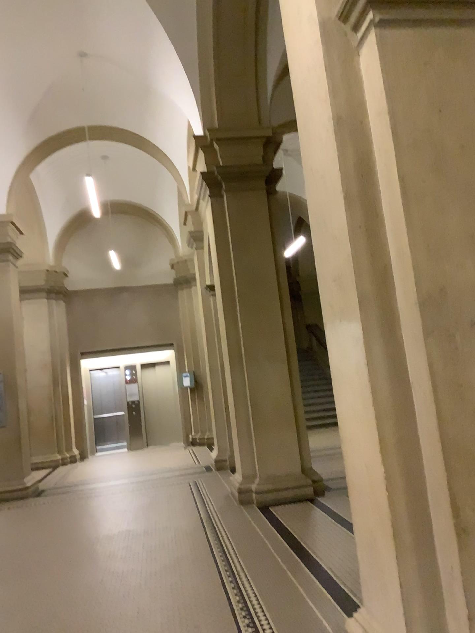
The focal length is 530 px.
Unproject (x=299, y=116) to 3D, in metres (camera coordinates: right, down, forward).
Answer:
(0.34, -1.04, 2.82)

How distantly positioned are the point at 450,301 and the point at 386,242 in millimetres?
419

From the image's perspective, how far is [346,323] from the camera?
2.50 meters

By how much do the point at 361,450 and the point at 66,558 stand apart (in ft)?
10.9

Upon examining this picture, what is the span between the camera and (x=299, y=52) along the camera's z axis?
2.73 meters

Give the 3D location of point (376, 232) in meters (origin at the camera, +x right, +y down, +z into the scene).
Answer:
(0.65, -0.36, 2.44)

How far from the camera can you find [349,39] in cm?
252

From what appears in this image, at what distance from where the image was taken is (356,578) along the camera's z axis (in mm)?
3367

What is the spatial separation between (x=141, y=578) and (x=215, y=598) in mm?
742

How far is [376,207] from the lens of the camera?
2.46m

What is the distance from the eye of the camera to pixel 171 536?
4930 millimetres

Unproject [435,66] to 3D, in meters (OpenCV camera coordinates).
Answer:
(0.91, -1.11, 2.41)

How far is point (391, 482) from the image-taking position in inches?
90.7

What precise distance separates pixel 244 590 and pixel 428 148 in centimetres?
315

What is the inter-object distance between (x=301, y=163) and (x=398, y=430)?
1475 mm

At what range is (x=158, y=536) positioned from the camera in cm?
497

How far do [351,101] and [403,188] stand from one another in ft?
1.78

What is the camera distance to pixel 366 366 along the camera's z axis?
8.00 feet
